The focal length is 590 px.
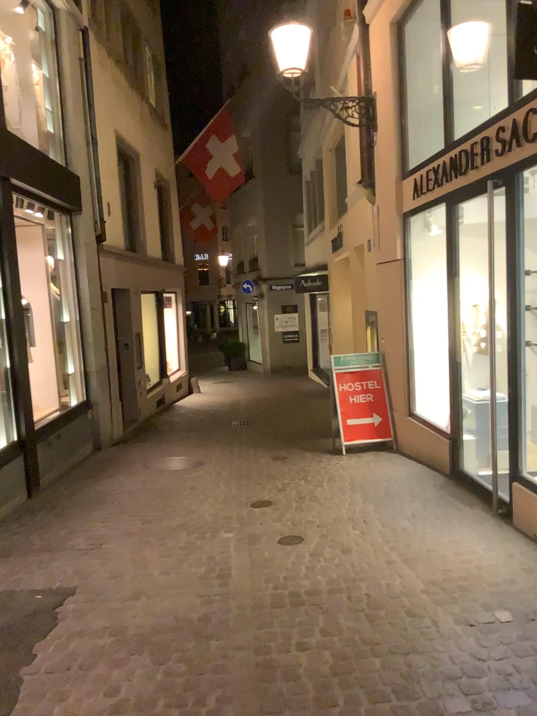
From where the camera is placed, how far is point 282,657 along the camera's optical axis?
2.77 meters

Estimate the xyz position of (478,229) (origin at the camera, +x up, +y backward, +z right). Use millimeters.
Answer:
(884, -4352, 1545)

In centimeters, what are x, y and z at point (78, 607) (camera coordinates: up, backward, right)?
(-144, -333, -106)

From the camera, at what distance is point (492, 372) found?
4277 mm

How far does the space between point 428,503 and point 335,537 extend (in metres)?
0.92

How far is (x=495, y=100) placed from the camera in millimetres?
4246

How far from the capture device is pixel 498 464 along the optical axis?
4273 mm

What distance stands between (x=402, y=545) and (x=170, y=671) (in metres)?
1.86

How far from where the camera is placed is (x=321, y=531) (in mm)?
4367

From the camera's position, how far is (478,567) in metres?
3.56

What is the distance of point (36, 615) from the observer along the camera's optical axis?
127 inches

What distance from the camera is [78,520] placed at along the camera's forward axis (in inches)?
192

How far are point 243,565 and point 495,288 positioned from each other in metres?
2.55

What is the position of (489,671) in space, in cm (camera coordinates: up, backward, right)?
(-138, -256, 95)

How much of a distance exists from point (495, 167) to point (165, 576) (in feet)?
11.7

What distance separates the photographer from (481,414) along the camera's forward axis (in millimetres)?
4465

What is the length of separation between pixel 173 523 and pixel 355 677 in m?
2.44
